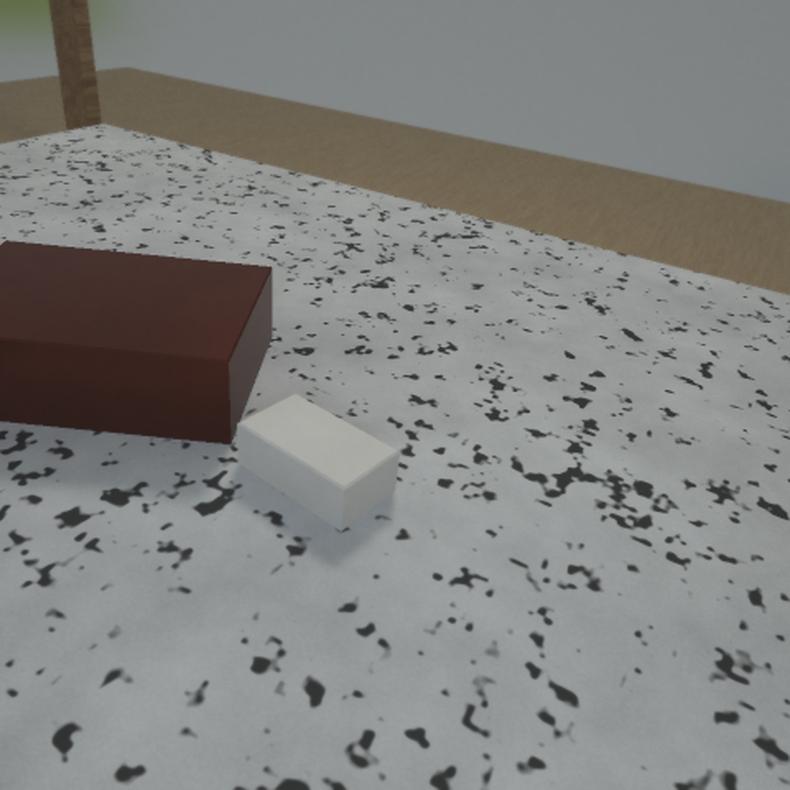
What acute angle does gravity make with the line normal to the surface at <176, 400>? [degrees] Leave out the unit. 90
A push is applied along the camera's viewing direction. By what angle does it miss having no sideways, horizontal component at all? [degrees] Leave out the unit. 58
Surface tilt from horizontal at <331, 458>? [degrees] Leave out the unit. 0
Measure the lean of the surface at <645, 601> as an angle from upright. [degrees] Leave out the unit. 90
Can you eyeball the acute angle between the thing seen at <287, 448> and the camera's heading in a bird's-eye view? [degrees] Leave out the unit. 55
